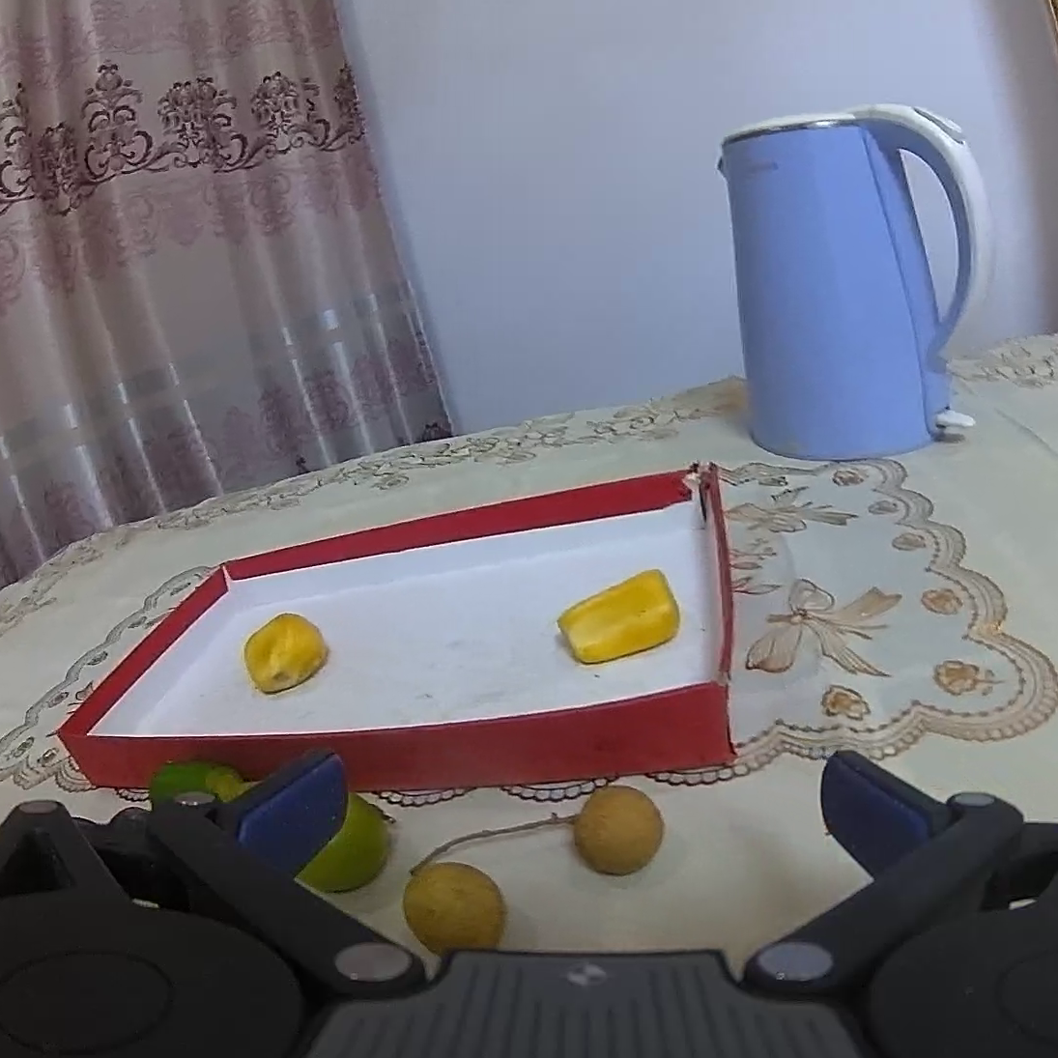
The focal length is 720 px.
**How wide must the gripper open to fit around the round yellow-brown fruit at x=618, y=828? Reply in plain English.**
Just about 25 millimetres.

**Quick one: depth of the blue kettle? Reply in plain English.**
424 millimetres, roughly.

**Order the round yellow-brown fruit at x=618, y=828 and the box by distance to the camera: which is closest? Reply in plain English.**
The nearer one is the round yellow-brown fruit.

